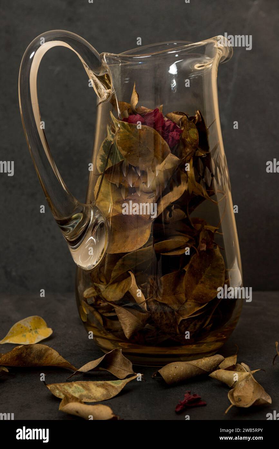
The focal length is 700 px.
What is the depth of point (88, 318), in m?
0.55
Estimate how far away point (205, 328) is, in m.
0.52
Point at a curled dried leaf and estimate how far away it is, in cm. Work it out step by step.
Position in the image: (189, 368)
Edges: (154, 376), (223, 360)
Span in pixels = sqrt((223 - 154)^2 + (376 - 360)^2) = 71 px
Real span ≈ 5.2 cm
Depth = focal length * real span / span in pixels = 700 * 5.2 / 71 = 51.3 cm
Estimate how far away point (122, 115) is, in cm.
52.7
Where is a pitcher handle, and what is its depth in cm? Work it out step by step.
Position in the image: (54, 188)
Edges: (49, 32), (81, 267)
Span in pixels = sqrt((81 - 49)^2 + (267 - 32)^2) = 237 px
Real span ≈ 17.8 cm
Depth = focal length * real span / span in pixels = 700 * 17.8 / 237 = 52.6 cm
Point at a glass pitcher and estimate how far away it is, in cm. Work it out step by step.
Position in the image: (146, 199)
Edges: (126, 53), (171, 360)
Span in pixels = sqrt((171 - 126)^2 + (360 - 53)^2) = 310 px
Real span ≈ 23.1 cm
Depth = focal length * real span / span in pixels = 700 * 23.1 / 310 = 52.2 cm
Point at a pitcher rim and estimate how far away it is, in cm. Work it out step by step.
Position in the image: (185, 45)
Edges: (101, 54), (229, 45)
Span in pixels = sqrt((229 - 101)^2 + (54 - 45)^2) = 128 px
Real span ≈ 9.8 cm
Depth = focal length * real span / span in pixels = 700 * 9.8 / 128 = 53.6 cm
